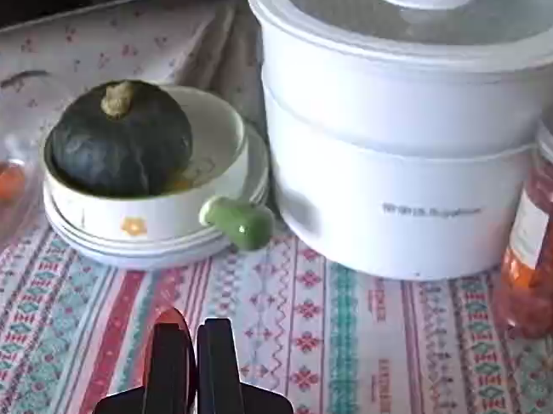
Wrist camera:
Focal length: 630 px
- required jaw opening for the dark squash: 0.106 metres.
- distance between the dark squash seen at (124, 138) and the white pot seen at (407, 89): 0.198 metres.
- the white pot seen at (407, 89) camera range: 0.331 metres.
